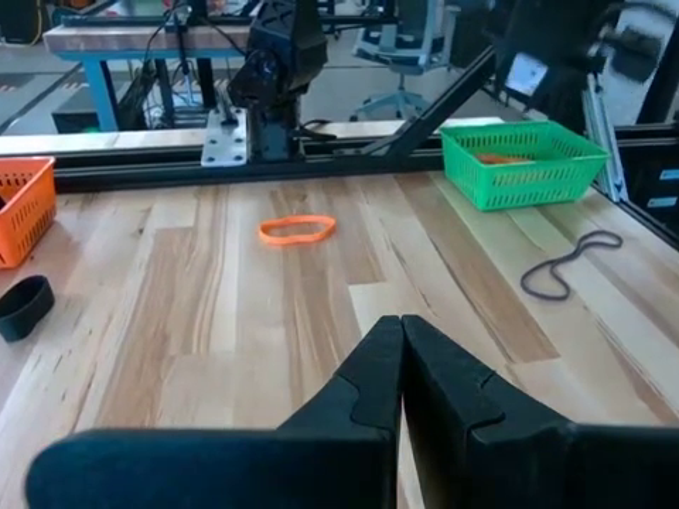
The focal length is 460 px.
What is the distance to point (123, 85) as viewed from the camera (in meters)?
1.836

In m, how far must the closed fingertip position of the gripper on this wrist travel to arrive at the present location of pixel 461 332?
0.234

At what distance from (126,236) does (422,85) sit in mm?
3418

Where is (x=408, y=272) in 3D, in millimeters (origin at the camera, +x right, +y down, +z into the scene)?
(59, 15, 388)

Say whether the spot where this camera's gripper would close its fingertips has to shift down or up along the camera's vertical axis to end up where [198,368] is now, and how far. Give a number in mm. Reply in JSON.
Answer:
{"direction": "down", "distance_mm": 54}

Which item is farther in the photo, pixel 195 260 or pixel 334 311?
pixel 195 260

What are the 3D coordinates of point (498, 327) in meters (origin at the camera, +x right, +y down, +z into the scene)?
(0.118, 0.054, 0.333)

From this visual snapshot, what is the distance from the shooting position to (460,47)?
3.239 meters

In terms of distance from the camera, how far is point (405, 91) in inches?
130.38

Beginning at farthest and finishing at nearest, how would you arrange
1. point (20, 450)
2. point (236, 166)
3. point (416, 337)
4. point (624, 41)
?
point (236, 166)
point (624, 41)
point (20, 450)
point (416, 337)

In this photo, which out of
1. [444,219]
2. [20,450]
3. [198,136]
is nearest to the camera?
[20,450]

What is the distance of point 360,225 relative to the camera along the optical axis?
1.476ft

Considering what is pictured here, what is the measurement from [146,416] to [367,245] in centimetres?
22.8

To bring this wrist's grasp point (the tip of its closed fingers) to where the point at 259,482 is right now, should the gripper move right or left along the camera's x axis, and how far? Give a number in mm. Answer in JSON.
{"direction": "left", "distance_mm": 22}

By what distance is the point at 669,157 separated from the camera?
59.3cm

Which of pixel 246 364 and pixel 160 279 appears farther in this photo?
pixel 160 279

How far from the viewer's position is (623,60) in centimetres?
36.3

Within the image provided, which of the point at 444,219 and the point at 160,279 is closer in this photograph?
the point at 160,279

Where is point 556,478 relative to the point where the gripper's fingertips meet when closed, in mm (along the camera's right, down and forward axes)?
(3, -1, -71)

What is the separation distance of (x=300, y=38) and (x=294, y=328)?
0.288 meters

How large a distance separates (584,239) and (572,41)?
7.05 inches

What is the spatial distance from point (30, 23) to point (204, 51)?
493.2cm

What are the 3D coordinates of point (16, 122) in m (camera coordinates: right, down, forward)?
(-2.131, -0.873, 3.113)

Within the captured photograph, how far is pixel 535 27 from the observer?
1.227 feet

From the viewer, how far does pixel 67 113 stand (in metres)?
1.868

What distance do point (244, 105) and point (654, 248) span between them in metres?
0.436

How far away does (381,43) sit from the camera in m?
2.838
